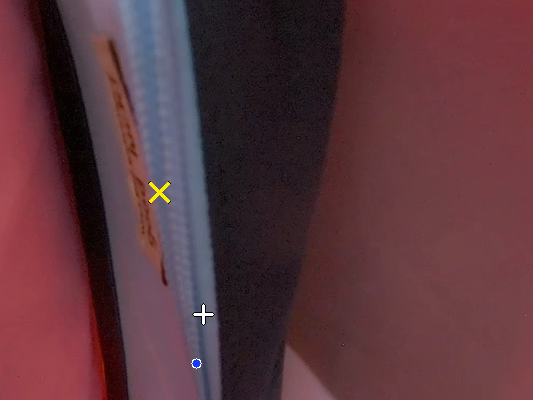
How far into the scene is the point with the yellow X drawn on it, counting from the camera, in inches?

2.8 inches.

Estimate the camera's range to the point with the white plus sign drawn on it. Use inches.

2.9 inches.

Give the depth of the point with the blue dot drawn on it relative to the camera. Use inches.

2.9 inches.

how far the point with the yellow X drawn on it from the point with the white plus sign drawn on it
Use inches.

1.0 inches.

